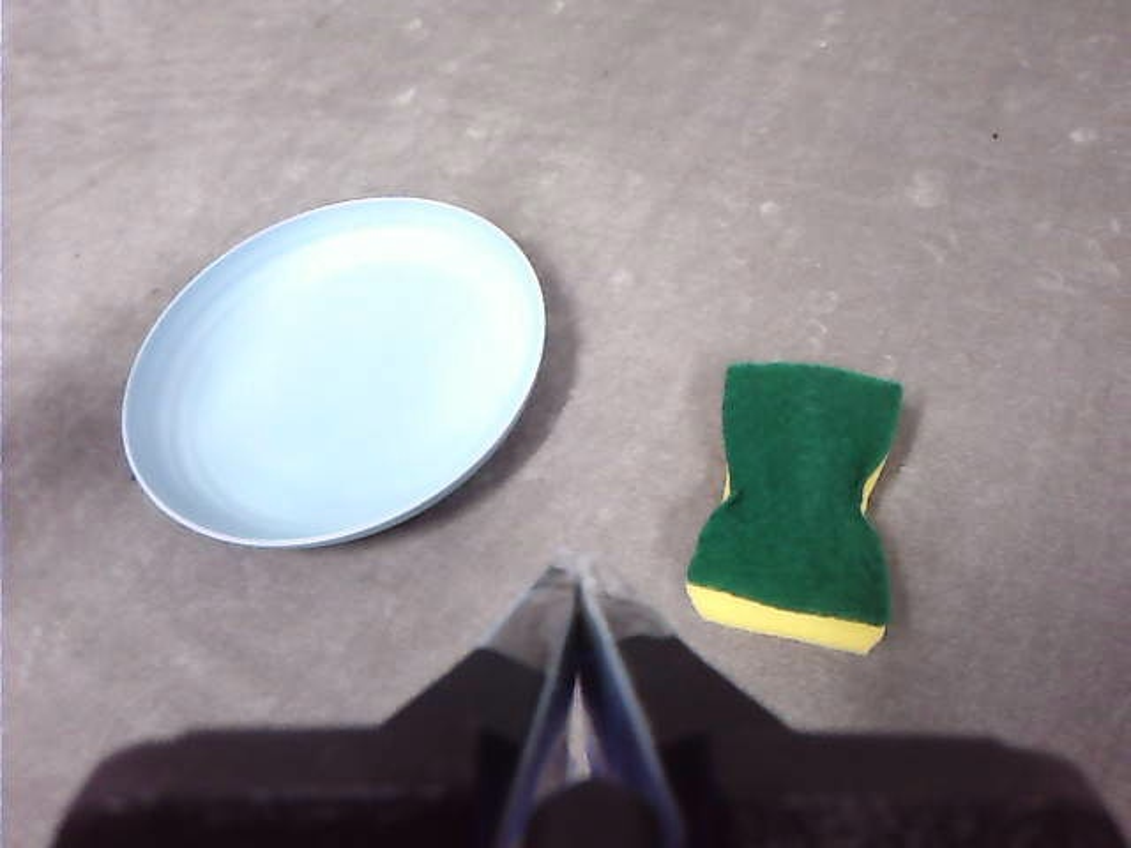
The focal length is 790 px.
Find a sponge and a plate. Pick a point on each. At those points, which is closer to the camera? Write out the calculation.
Sponge: at (797, 504), depth ≈ 28.4 cm
Plate: at (338, 368), depth ≈ 38.9 cm
Depths: 28.4 < 38.9
Closer to the camera: sponge
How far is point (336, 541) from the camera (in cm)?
32.0
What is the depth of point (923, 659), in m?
0.281
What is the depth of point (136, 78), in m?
0.577
